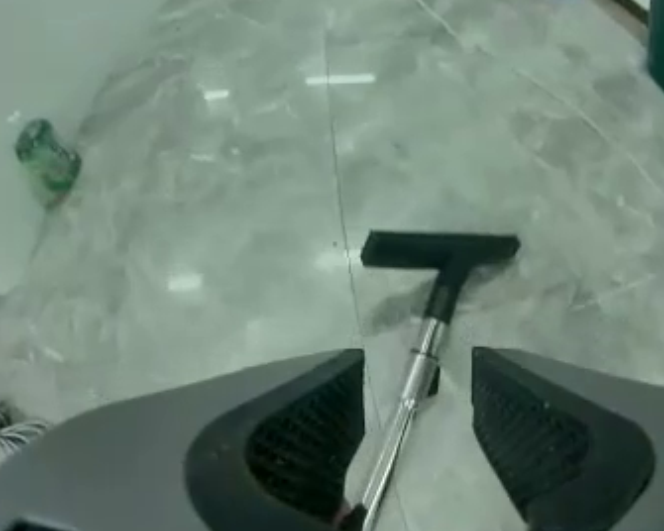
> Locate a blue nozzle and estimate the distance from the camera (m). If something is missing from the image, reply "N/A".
N/A
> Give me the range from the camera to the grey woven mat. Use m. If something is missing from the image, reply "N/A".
N/A
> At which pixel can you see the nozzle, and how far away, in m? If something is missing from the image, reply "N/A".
(442, 248), 0.365 m
